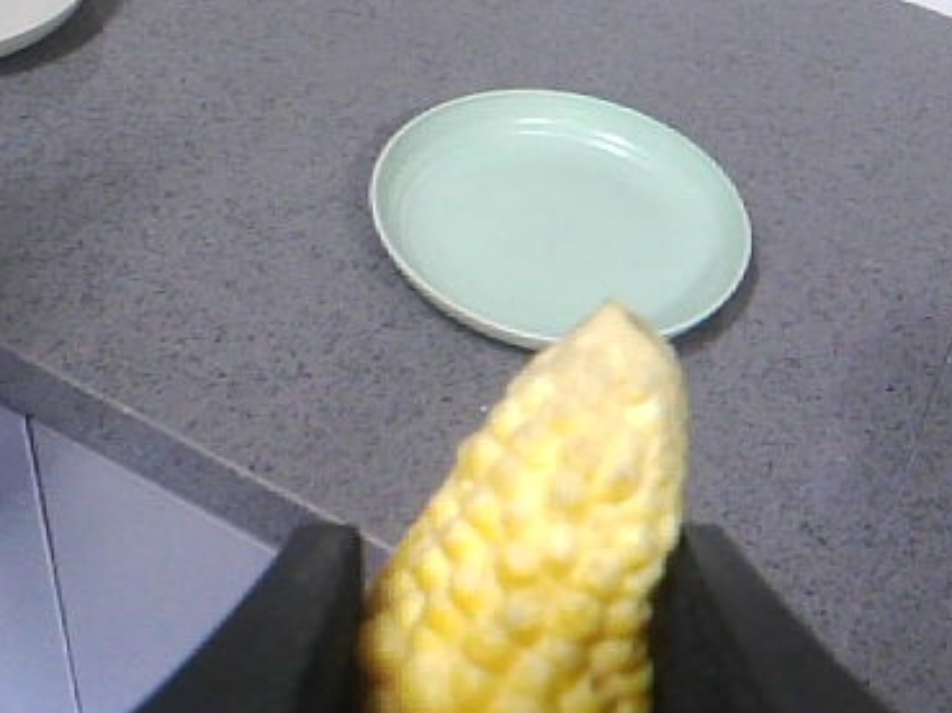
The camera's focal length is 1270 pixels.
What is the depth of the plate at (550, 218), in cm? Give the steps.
True span ~ 19.6 cm
Edge pixels: (376, 218), (747, 218)
Span in pixels = 747 - 376 = 371 px
Depth = focal length * true span / span in pixels = 1270 * 19.6 / 371 = 67.1 cm
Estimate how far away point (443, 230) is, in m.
0.657
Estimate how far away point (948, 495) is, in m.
0.590
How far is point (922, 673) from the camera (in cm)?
52.1
